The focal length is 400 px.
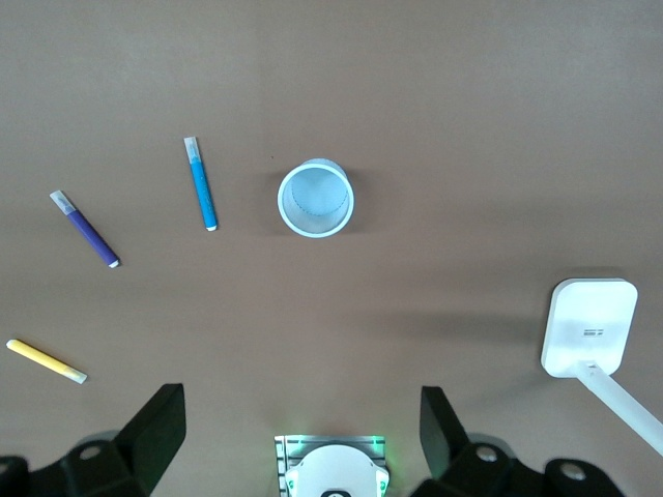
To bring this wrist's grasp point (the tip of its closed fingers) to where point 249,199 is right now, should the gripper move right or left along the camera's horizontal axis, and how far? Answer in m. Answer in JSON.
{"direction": "left", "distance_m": 0.111}

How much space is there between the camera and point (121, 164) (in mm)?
563

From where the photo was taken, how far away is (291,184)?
555 mm

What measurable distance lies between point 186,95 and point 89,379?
1.660 ft

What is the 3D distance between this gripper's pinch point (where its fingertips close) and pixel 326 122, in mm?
441

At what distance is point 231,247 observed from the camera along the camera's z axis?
600mm

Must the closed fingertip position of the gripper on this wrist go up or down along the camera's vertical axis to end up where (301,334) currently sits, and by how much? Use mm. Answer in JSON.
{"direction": "down", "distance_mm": 77}

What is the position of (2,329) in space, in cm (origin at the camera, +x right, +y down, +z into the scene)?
(-54.5, 13.1, 65.4)

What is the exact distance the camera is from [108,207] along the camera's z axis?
58.4 cm

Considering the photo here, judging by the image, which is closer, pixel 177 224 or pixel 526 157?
pixel 526 157

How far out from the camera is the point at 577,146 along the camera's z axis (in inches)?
21.36

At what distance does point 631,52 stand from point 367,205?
1.265ft

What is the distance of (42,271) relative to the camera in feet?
2.031

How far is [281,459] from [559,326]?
1.744ft

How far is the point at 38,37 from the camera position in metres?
0.513

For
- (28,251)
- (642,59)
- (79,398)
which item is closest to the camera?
(642,59)

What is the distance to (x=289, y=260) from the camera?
60.5 cm

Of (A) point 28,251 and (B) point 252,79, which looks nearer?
(B) point 252,79

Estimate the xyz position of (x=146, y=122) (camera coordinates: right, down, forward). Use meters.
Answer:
(-0.256, -0.174, 0.545)

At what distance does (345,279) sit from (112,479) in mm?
522

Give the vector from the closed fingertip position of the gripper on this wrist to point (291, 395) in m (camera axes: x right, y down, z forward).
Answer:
(-0.062, 0.188, 0.519)

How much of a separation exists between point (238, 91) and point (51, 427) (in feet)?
2.235

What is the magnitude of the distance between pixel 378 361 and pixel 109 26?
611mm

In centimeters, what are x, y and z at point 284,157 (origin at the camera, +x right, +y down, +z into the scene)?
(-6.9, -12.8, 55.6)

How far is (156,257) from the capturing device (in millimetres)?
607

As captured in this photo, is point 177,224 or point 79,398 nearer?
point 177,224

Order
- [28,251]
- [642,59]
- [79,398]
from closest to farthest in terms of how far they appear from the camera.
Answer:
[642,59] < [28,251] < [79,398]
